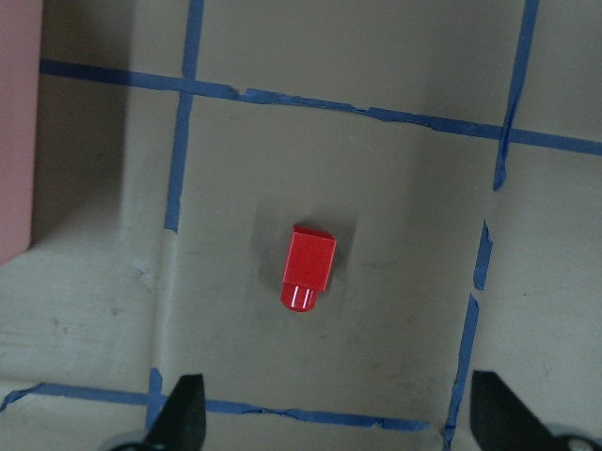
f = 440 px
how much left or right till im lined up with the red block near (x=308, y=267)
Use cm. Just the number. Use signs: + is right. -0.9
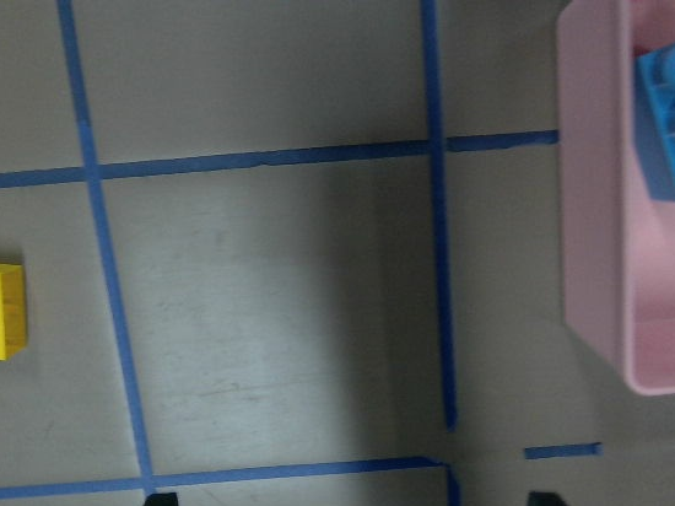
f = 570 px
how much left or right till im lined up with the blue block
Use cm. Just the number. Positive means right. 20.1
